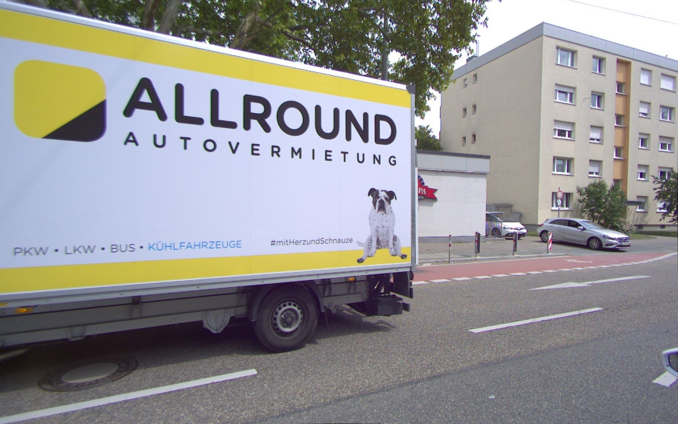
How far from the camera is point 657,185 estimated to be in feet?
104

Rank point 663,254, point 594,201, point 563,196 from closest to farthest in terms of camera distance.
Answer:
1. point 663,254
2. point 594,201
3. point 563,196

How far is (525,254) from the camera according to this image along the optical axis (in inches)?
541

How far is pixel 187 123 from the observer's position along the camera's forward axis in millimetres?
3259

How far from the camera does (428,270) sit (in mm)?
4963

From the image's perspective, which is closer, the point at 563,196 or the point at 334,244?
the point at 334,244

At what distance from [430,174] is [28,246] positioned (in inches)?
166

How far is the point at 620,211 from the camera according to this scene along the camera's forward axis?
3132 centimetres

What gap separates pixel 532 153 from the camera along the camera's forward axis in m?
27.5

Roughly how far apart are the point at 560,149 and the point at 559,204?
420 cm

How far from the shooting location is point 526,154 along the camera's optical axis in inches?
1100

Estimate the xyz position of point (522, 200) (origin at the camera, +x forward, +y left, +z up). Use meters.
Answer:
(28.29, -14.73, 1.07)

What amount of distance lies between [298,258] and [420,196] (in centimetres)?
180

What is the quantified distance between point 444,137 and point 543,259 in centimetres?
991

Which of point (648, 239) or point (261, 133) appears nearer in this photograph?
point (261, 133)

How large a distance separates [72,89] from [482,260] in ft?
37.1

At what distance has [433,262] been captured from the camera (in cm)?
460

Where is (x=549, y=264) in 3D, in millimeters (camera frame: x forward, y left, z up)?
(11033, -6600, -1517)

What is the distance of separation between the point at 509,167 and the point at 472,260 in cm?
2102

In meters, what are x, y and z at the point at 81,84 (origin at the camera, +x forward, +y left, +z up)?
(2.87, 2.14, 1.03)

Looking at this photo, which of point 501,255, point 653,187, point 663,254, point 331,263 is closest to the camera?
point 331,263

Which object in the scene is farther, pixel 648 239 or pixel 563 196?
pixel 563 196

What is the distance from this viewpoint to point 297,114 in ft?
12.4
